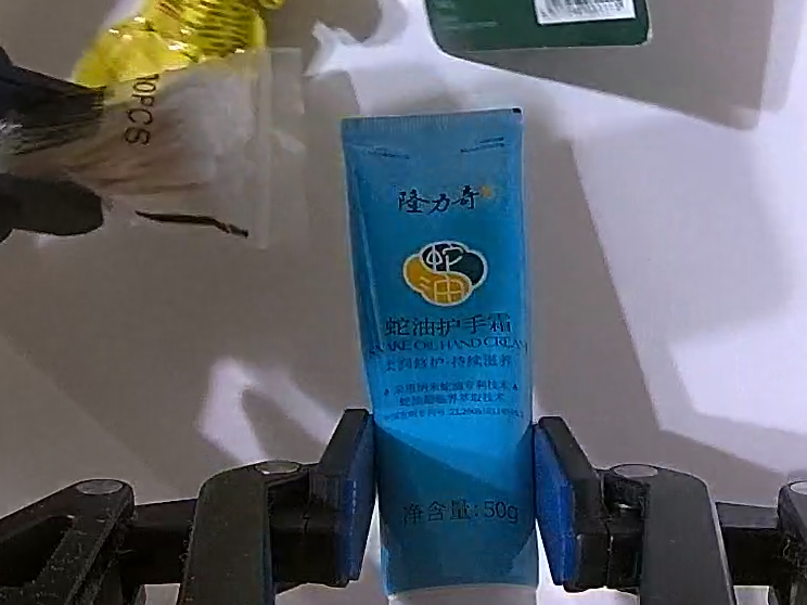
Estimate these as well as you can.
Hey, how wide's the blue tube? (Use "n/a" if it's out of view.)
30 mm
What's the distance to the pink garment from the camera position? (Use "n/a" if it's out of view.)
n/a
